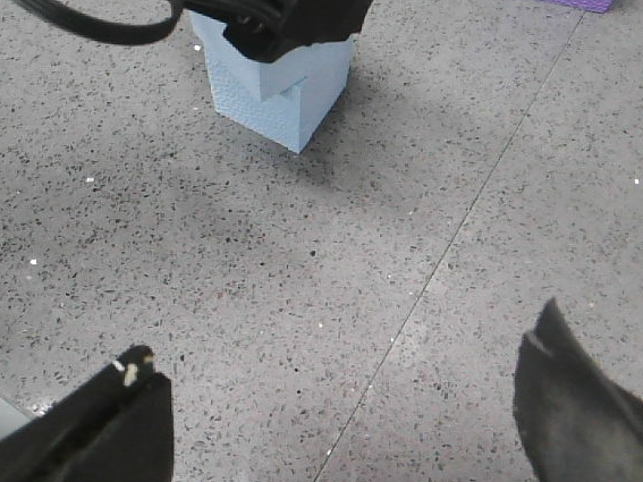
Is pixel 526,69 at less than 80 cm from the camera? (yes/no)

Yes.

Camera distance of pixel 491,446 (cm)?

27 cm.

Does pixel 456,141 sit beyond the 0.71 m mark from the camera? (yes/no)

No.

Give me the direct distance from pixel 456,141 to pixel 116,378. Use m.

0.29 m.

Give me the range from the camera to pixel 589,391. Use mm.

88 mm.

